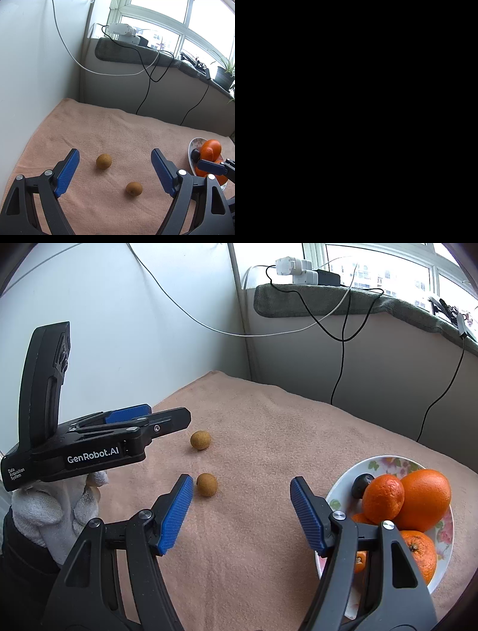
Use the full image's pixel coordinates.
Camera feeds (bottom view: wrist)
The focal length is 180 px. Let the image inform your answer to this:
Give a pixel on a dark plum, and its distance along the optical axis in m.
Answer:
(360, 485), 0.139 m

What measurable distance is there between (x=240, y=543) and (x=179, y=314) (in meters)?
0.392

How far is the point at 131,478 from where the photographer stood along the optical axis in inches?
9.07

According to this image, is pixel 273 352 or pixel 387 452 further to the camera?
pixel 273 352

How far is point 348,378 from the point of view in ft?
1.121

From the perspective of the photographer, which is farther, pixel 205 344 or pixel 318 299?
pixel 205 344

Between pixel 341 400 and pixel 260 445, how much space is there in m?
0.269

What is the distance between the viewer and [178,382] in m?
0.373

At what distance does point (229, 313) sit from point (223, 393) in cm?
23.0

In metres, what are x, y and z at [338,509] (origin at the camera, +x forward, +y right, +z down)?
(0.142, 0.092, 0.073)

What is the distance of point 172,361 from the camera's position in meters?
0.339

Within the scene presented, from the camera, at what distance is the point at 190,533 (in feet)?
0.551

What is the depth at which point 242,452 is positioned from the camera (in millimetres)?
241

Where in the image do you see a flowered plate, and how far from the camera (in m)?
(385, 460), 0.156 m

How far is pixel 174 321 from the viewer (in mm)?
300

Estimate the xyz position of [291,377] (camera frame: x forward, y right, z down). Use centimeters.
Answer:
(45.1, 13.4, -14.1)

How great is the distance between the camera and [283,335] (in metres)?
0.393

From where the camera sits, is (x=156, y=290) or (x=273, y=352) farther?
(x=273, y=352)

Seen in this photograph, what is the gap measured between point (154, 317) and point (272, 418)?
0.282 metres
